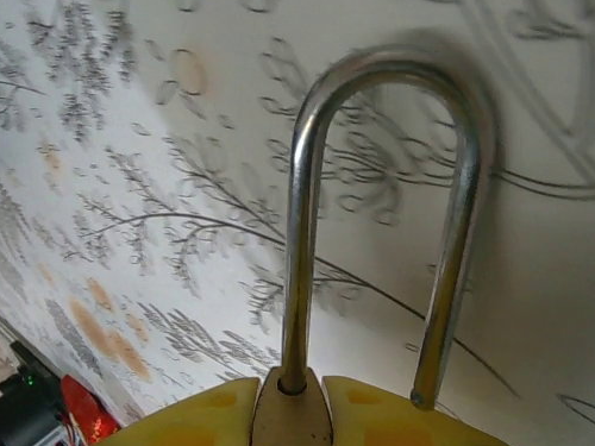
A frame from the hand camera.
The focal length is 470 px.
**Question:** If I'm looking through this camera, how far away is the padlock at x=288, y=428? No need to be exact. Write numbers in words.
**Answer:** three inches

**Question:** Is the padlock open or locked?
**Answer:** The padlock is open, with one end of its shackle free.

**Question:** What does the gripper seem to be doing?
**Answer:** It seems to be picking up or handling a padlock on a patterned surface.

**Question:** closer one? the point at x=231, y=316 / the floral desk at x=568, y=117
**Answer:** the floral desk at x=568, y=117

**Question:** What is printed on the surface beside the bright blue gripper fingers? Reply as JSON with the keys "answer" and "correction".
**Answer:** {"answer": "grey branches and leaves with some orange patches", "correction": "the gripper fingers are yellow, not bright blue"}

